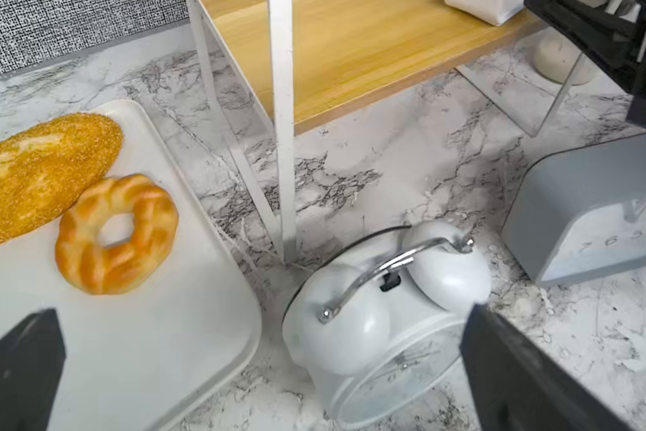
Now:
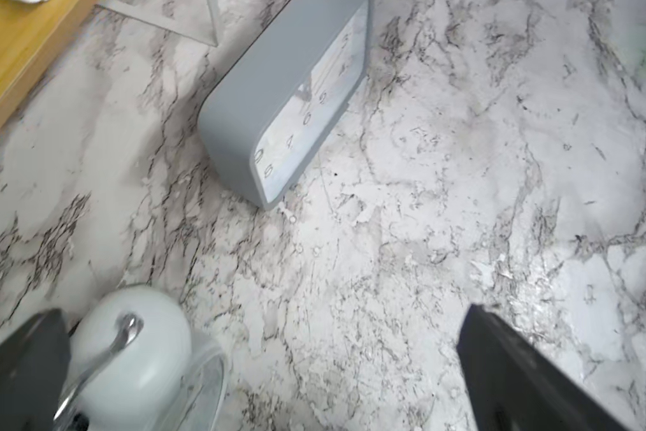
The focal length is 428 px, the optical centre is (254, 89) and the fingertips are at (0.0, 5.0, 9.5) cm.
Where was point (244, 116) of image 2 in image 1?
[569, 190]
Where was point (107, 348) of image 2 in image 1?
[450, 242]
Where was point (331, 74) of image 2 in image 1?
out of view
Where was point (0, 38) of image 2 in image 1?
[445, 30]
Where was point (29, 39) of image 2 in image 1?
[462, 42]
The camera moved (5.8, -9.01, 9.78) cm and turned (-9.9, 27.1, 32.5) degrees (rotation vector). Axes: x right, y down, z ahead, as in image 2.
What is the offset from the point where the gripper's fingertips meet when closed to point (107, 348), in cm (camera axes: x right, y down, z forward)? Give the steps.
In image 1: (450, 242)
Lens distortion: small
Without the rotation = (450, 242) rotated by (9.9, -27.1, -32.5) degrees = (266, 95)
Disparity in y = 95 - 348 = -253 px
Pixels from centre = 95 - 89 = 6 px
Depth = (focal length · move down - pixels from centre · move ahead) / disparity = (428 · (-9.01) - 6 · 9.78) / (-253) = (-3856.28 - 58.68) / (-253) = -3914.96 / (-253) = 15.5 cm
Right of the camera ≈ -5.4 cm
Down from the camera ≈ 8.8 cm
Offset = (right, down, depth) - fingertips = (-5.4, 8.8, 15.5) - (0.0, 5.0, 9.5) = (-5.4, 3.8, 6.0) cm
Between the fingers? no
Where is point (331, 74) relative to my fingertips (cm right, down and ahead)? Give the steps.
In image 1: out of view, so can't triangulate
Depth ≈ 29.0 cm
Right of the camera = (x - centre x) · depth / focal length = (331 - 254) · 29.0 / 428 = 5.2 cm
Down from the camera = (y - centre y) · depth / focal length = (74 - 89) · 29.0 / 428 = -1.0 cm
Offset = (right, down, depth) - fingertips = (5.2, -1.0, 29.0) - (0.0, 5.0, 9.5) = (5.2, -6.0, 19.5) cm
Between the fingers? no
